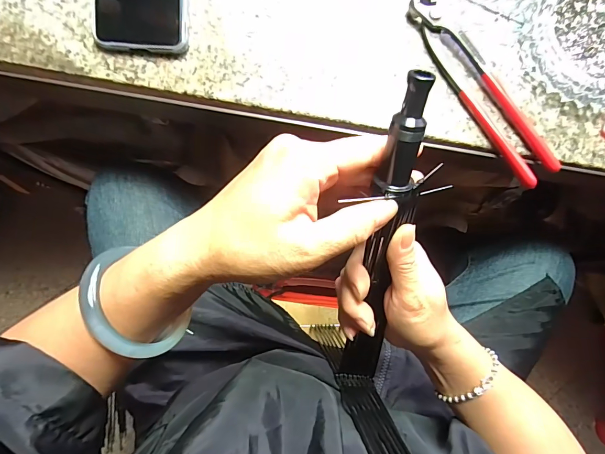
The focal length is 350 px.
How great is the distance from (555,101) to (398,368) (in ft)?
1.012

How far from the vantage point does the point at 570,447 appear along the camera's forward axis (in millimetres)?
263

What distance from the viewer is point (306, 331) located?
50.3 centimetres

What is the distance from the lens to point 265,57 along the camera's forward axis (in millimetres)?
326

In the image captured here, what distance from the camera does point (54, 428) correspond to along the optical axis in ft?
0.674

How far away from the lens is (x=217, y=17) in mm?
332

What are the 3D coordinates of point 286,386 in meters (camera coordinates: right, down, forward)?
(-0.010, 0.113, 0.244)

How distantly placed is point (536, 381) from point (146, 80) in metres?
1.262

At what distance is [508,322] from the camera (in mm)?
416

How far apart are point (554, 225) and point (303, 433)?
99.3 cm

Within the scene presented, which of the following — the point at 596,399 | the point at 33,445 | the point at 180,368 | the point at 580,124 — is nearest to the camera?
the point at 33,445

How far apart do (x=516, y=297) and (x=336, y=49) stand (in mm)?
362

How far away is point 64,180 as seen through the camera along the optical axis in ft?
2.439

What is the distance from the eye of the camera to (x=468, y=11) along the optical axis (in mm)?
330

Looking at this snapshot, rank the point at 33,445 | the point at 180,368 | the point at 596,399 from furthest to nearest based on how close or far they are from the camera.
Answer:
the point at 596,399, the point at 180,368, the point at 33,445

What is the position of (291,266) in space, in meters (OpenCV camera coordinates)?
(-0.004, 0.020, 0.174)

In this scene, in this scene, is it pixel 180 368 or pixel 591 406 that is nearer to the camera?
pixel 180 368

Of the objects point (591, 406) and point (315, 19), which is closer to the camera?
point (315, 19)

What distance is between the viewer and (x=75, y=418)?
21.7 cm

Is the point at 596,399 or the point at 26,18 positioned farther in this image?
the point at 596,399

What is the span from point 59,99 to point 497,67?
2.491ft

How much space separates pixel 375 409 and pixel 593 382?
1.141 metres

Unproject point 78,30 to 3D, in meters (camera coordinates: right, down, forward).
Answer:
(-0.186, -0.164, 0.329)
